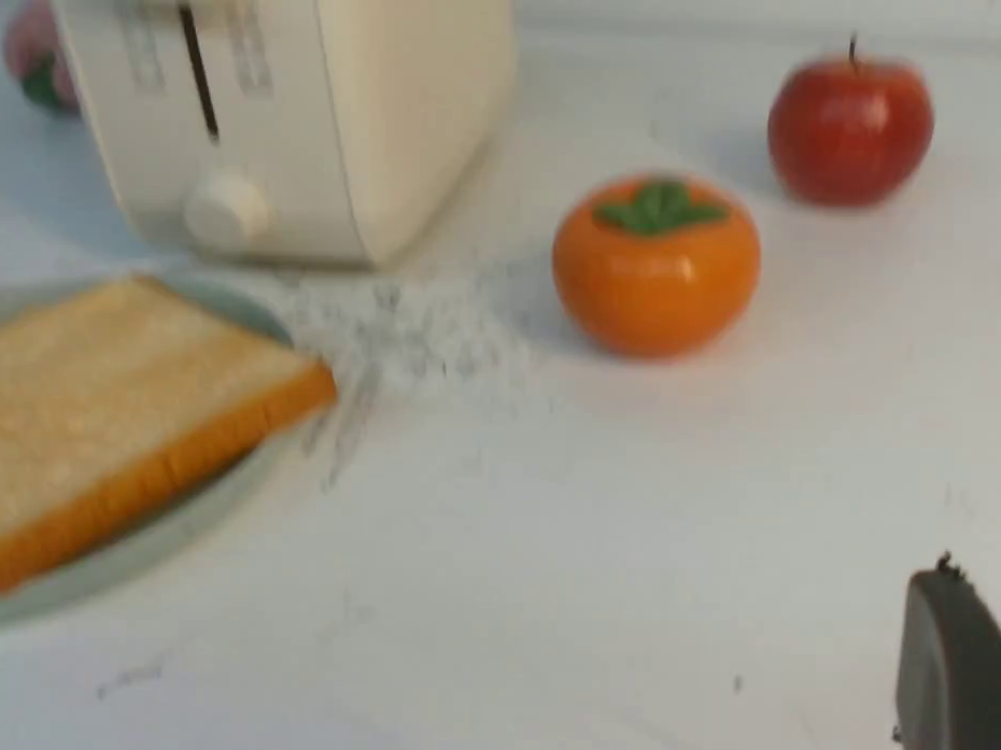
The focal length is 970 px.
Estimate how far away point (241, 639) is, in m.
0.28
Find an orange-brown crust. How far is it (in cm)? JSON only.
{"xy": [58, 536], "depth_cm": 28.7}
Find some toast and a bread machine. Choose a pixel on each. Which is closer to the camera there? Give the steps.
Toast: pixel (72, 418), depth ~ 31.4 cm
Bread machine: pixel (293, 116), depth ~ 38.5 cm
Comparison: 31.4 < 38.5
Answer: toast
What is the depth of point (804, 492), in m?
0.33
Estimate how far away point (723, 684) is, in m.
0.27
